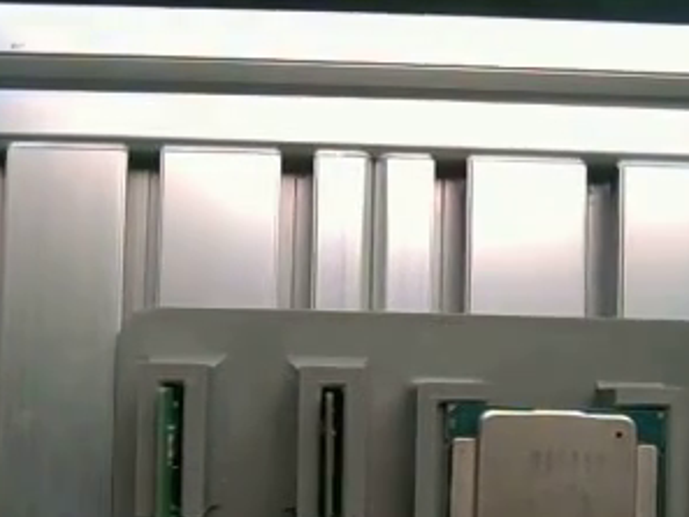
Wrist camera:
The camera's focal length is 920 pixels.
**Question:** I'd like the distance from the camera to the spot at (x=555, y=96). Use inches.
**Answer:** ~10.0in

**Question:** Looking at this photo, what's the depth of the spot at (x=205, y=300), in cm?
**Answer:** ~23.3cm

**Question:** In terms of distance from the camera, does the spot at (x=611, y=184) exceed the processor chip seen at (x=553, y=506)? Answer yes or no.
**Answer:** Yes

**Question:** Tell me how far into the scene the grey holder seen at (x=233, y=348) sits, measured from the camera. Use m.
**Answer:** ~0.226m

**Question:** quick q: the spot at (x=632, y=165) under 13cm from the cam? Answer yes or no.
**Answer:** No

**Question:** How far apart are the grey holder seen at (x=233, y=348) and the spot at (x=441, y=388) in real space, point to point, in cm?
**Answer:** ~5.2cm

